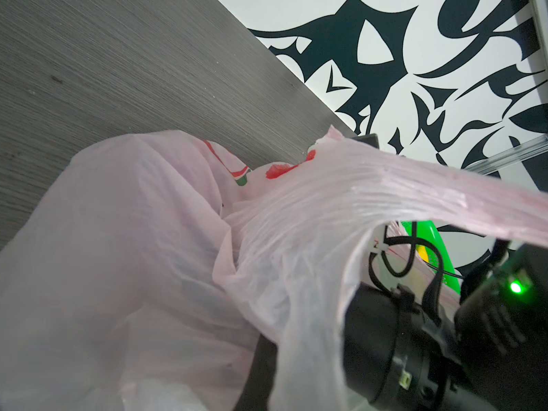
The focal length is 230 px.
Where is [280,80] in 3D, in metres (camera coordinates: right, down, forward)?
(0.014, -0.248, 0.479)

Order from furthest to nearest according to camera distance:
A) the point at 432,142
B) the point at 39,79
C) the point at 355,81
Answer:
1. the point at 432,142
2. the point at 355,81
3. the point at 39,79

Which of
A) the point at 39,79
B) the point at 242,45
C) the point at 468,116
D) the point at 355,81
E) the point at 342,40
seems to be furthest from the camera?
the point at 468,116

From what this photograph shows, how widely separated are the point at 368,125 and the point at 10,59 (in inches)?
28.34

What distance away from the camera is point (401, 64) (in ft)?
1.780

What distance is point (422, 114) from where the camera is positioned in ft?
2.135

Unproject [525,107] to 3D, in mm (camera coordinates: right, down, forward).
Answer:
(693, -253, 609)

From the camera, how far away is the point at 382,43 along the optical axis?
0.508 metres

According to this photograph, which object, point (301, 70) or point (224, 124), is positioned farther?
point (301, 70)

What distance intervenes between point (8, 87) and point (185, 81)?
0.170 metres

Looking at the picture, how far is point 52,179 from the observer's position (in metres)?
0.184

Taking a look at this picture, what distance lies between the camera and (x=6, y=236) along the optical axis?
158 mm

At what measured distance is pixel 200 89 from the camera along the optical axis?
323 mm

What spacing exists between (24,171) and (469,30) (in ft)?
2.488

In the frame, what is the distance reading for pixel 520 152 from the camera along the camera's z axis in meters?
0.713

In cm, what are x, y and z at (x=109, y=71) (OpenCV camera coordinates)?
(-17.7, -13.5, 24.4)

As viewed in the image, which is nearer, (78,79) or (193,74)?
(78,79)

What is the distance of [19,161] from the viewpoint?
0.573 ft

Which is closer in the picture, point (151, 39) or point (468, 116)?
point (151, 39)

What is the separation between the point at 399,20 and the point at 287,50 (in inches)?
9.54

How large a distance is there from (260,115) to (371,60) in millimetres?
348

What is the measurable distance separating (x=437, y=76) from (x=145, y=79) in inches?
25.87

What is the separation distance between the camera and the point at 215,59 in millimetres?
367
